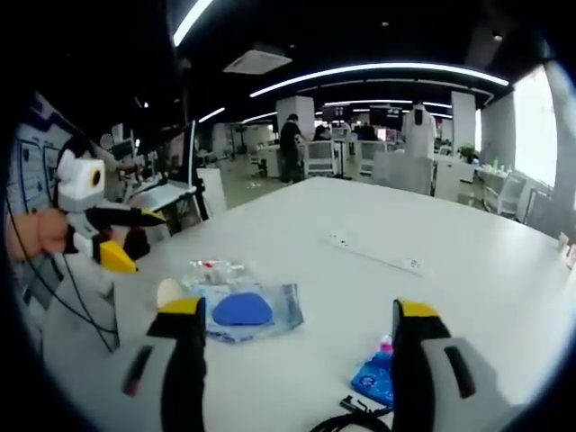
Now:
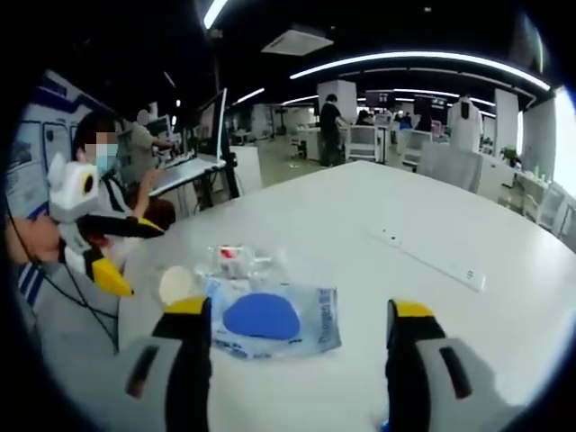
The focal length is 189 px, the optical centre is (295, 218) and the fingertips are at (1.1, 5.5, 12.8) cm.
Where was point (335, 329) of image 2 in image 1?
[298, 311]
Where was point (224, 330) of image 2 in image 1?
[214, 324]
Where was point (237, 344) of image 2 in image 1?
[226, 332]
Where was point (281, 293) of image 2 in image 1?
[255, 291]
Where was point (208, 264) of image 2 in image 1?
[192, 275]
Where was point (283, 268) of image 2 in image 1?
[254, 274]
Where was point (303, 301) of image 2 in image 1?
[273, 295]
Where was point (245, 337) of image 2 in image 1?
[231, 326]
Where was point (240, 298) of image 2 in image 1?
[224, 298]
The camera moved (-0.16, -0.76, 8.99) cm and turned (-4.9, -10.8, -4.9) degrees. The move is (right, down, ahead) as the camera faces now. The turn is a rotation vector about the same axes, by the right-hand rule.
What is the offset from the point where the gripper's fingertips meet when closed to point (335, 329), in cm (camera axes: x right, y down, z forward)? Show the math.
Match in image 1: (298, 311)
Lens distortion: too large to triangulate
Depth ≈ 19.7 cm
Right of the camera ≈ 4.8 cm
Down from the camera ≈ 13.4 cm
Offset = (right, down, depth) - fingertips = (4.8, 13.4, 19.7) - (1.1, 5.5, 12.8) = (3.7, 7.9, 6.9) cm
Between the fingers? no
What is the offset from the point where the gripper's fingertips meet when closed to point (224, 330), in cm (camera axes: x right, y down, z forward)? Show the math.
Match in image 1: (214, 324)
Lens distortion: significant, but it mostly cancels in the depth
Corrected for the turn = (214, 324) rotated by (4.9, 10.8, 4.9) degrees = (249, 293)
Parallax in y = 293 - 330 = -37 px
Pixels from centre = 293 - 218 = 75 px
Depth = (focal length * move down - pixels from centre * move ahead) / parallax = (189 * (-0.76) - 75 * 8.99) / (-37) = (-143.64 - 674.25) / (-37) = -817.89 / (-37) = 22.1 cm
Right of the camera ≈ -10.2 cm
Down from the camera ≈ 16.0 cm
Offset = (right, down, depth) - fingertips = (-10.2, 16.0, 22.1) - (1.1, 5.5, 12.8) = (-11.3, 10.5, 9.3) cm
Between the fingers? no
